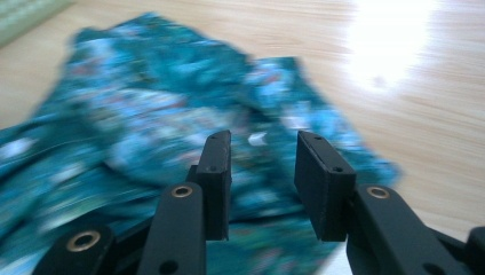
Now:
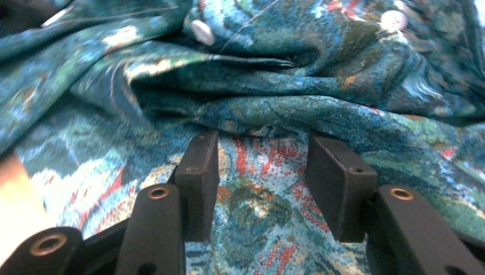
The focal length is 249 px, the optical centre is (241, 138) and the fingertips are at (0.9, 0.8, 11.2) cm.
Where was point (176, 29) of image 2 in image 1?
[103, 161]
